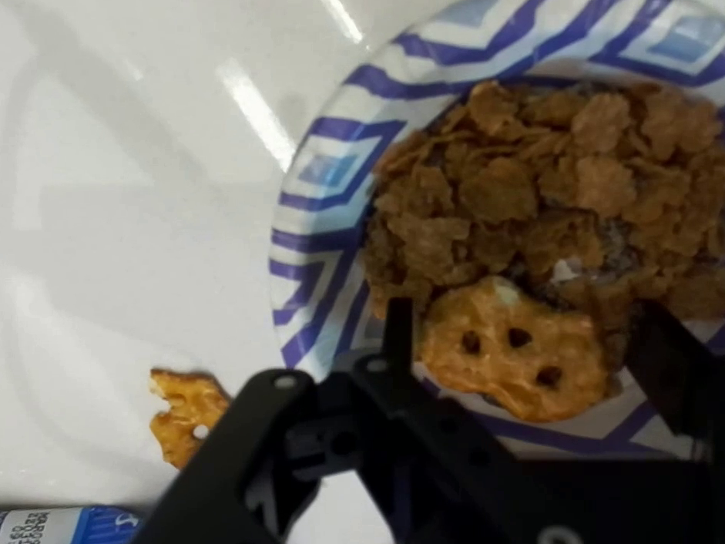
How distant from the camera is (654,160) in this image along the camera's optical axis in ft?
0.46

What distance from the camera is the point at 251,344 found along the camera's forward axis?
190 millimetres

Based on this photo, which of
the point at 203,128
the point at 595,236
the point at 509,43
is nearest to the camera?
the point at 509,43

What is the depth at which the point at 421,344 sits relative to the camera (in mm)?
160

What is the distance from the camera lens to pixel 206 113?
17.3 cm

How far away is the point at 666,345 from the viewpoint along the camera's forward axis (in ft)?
0.44

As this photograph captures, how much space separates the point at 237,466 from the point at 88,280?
0.419 ft

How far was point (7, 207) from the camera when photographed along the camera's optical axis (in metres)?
0.19

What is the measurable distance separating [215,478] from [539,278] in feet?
0.34

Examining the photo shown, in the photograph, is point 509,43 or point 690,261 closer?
point 509,43

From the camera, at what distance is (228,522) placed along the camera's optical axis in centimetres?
8.2

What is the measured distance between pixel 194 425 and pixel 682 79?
0.595 feet

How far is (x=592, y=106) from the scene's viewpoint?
137 millimetres

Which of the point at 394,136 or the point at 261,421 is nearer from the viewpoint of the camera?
the point at 261,421

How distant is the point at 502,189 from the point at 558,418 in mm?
70

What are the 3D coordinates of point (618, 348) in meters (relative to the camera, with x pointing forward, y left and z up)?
(0.157, -0.074, -0.022)

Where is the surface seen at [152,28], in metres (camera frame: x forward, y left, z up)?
(0.172, 0.061, 0.071)

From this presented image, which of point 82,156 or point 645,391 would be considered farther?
point 82,156

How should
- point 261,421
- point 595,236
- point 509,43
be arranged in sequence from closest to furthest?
point 261,421, point 509,43, point 595,236

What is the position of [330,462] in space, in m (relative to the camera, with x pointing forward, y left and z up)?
(0.117, 0.006, -0.039)

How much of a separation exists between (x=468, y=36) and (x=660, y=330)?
8.7 centimetres

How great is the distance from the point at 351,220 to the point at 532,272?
5.3cm

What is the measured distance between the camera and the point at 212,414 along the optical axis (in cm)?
19.7
